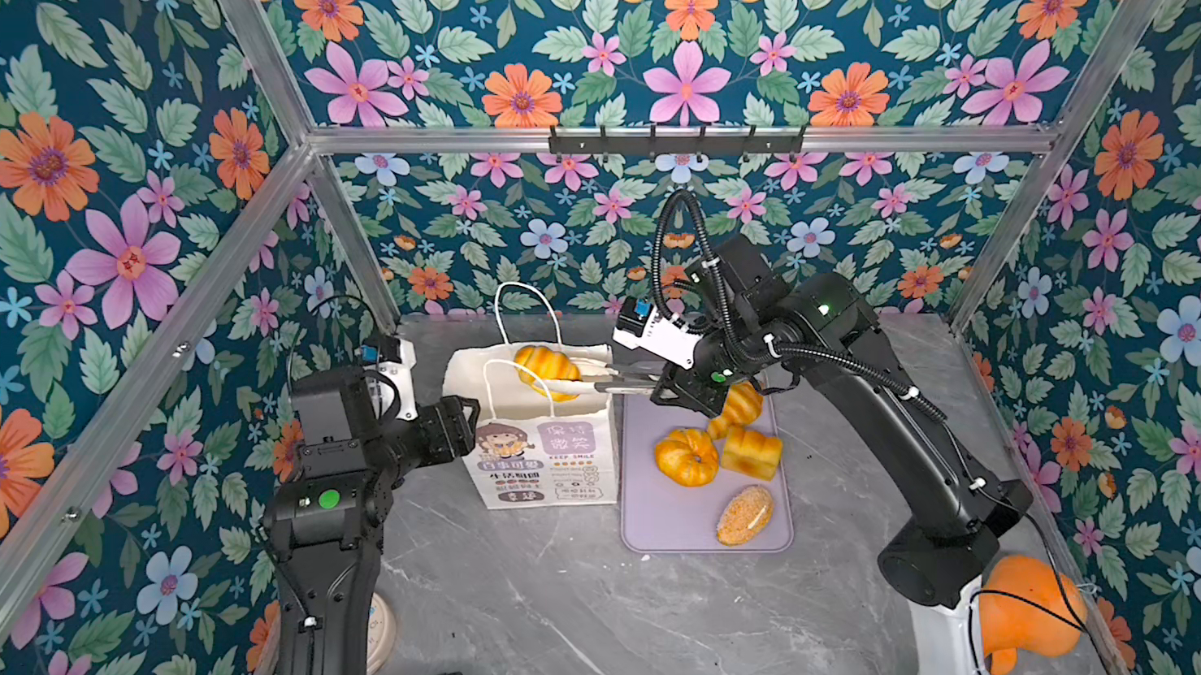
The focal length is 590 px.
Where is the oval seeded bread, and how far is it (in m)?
(747, 513), 0.903 m
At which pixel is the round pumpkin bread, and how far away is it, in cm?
(687, 456), 98.1 cm
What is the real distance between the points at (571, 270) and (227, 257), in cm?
57.3
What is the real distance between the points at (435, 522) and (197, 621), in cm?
31.7
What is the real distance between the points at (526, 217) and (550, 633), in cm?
70.3
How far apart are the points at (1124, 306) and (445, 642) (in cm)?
107.8
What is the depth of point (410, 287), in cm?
121.0
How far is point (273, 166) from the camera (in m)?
0.896
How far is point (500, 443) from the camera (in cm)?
81.6
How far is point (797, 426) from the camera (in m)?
1.063
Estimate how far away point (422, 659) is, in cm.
83.2
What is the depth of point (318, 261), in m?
1.037
